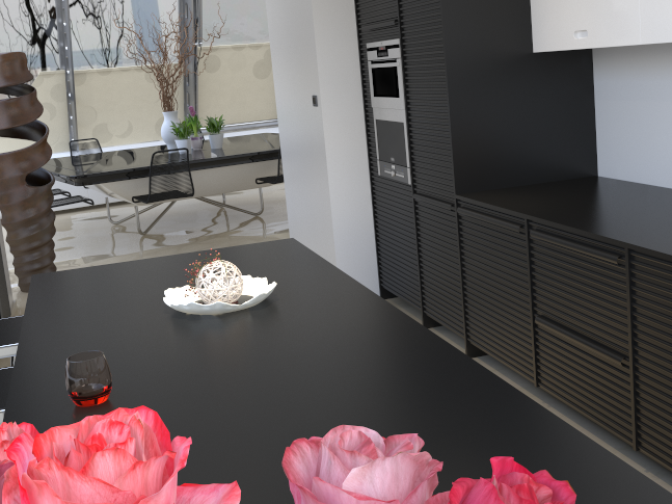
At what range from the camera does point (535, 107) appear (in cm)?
459

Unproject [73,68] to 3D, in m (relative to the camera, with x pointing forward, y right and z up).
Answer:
(11.38, -3.19, 2.24)

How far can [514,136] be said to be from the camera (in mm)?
4583

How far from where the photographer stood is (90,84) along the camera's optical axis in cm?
1182

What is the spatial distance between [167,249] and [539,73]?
4.83 m

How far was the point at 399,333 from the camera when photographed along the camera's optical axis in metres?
2.35

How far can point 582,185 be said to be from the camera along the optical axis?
447 centimetres

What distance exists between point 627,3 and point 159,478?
12.5 ft

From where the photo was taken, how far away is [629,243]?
122 inches

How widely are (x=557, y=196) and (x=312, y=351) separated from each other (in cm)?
226

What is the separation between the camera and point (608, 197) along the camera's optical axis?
4041 mm

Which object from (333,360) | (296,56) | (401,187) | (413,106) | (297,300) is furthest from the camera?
(296,56)

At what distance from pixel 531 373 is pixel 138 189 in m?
5.83

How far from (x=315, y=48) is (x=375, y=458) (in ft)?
18.1

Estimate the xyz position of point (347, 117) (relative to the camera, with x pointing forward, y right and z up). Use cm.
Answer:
(580, 7, 85)

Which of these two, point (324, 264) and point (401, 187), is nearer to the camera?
point (324, 264)

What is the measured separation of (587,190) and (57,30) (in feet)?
28.9

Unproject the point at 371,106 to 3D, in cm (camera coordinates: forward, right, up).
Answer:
(570, 22, 90)

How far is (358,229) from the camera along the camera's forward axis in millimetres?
5941

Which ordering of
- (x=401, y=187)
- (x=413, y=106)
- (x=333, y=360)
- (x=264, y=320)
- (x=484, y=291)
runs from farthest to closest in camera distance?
(x=401, y=187)
(x=413, y=106)
(x=484, y=291)
(x=264, y=320)
(x=333, y=360)

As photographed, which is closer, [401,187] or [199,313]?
[199,313]

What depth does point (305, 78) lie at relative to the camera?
6.05m

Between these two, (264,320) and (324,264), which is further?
(324,264)
